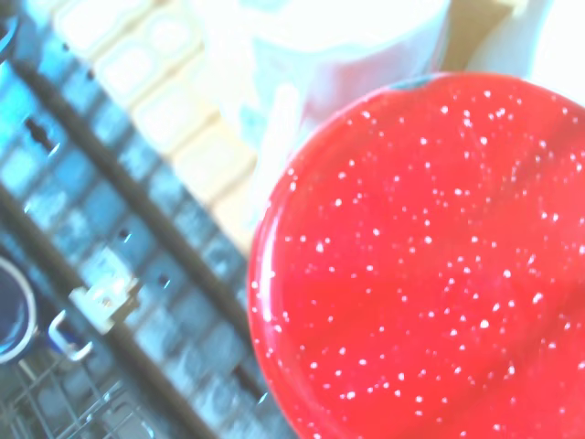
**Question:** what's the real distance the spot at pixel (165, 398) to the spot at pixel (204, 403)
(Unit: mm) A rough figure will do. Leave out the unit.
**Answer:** 21

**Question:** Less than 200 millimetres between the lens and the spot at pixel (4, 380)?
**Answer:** no

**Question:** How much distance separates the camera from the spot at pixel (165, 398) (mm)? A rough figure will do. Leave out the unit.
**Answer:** 290

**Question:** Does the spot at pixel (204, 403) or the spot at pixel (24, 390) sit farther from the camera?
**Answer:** spot at pixel (24, 390)

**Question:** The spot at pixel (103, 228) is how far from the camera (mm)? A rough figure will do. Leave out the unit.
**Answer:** 282

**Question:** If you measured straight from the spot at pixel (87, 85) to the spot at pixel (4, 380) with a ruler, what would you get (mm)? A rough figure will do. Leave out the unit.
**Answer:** 382

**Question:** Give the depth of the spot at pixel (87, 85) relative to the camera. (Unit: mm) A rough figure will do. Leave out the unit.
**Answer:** 290

